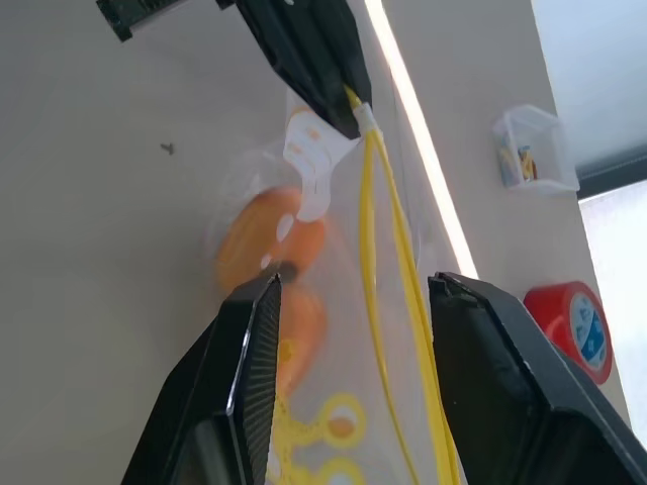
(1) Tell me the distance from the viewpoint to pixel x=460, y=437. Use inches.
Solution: 3.1 in
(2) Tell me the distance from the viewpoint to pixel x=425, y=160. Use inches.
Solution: 16.1 in
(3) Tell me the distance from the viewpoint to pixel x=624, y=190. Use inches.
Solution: 32.2 in
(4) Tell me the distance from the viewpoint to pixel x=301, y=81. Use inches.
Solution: 5.6 in
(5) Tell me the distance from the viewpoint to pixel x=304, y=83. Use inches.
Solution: 5.6 in
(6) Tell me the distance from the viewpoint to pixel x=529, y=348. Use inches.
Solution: 2.5 in
